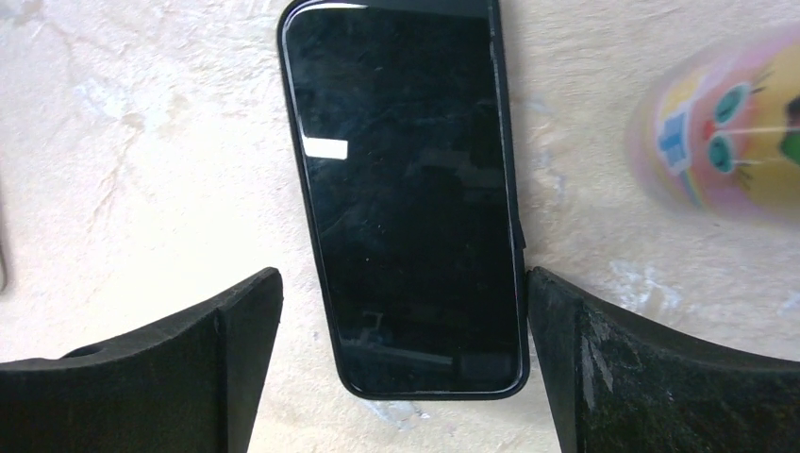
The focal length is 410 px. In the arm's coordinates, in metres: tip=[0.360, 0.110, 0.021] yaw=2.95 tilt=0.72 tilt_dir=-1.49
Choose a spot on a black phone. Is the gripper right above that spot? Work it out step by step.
Black phone: pixel (392, 63)
Going straight down, the gripper lands at: (403, 275)
Offset right in the picture ≈ -0.003 m
Offset up in the picture ≈ 0.073 m
Picture right, in the arm's axes = (cos(yaw), sin(yaw)) = (cos(2.95), sin(2.95)) = (-0.982, 0.190)
Picture up, in the arm's axes = (-sin(yaw), cos(yaw)) = (-0.190, -0.982)
Move = offset right * picture right + offset up * picture up = -0.003 * (-0.982, 0.190) + 0.073 * (-0.190, -0.982) = (-0.011, -0.072) m
Target = tip + move = (0.360, 0.110) + (-0.011, -0.072) = (0.349, 0.038) m
Distance to move = sqrt((-0.011)^2 + (-0.072)^2) = 0.073 m
Lined up (within 0.02 m)? 0.073 >= 0.02, so no
